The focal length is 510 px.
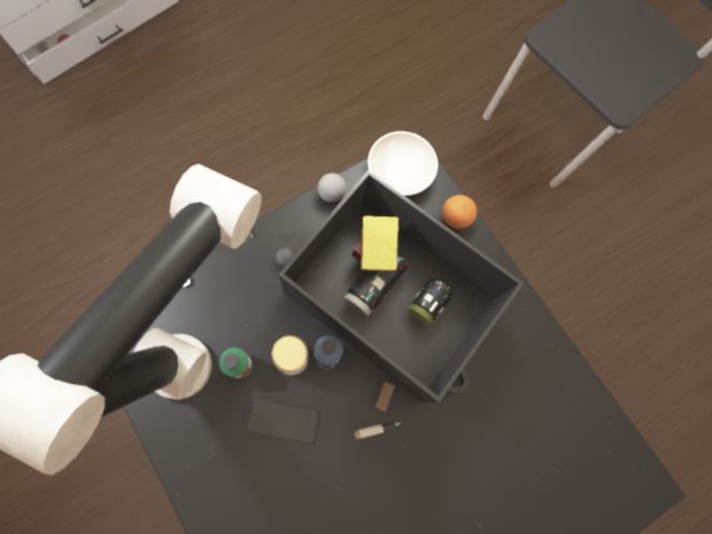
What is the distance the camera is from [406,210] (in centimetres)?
112.5

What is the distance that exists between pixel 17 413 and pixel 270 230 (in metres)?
0.733

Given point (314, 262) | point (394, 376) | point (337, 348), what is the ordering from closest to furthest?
point (337, 348)
point (394, 376)
point (314, 262)

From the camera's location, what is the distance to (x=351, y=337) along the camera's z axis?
3.471ft

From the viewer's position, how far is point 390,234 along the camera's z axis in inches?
43.71

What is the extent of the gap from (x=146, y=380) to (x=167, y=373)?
9.1cm

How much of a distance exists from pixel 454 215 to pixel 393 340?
323 mm

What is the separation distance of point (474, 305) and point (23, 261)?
1.606 meters

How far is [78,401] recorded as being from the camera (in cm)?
59.3

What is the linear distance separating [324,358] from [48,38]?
6.379ft

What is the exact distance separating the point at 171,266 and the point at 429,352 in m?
0.650

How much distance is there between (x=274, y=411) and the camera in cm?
110.9

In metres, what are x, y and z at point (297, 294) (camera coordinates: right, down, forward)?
(-0.124, 0.057, 1.068)

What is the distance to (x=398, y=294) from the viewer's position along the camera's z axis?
3.959 ft

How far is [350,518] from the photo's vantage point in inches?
42.21

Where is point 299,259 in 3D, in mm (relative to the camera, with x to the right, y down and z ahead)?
(-119, -16, 1061)

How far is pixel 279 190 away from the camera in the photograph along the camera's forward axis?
76.75 inches

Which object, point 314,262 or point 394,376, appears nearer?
point 394,376

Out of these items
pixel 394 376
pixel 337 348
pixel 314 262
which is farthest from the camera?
pixel 314 262

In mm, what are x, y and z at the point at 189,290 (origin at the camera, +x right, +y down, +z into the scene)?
(-390, 56, 1172)

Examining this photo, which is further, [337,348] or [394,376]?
[394,376]

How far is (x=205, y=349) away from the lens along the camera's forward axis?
1109mm
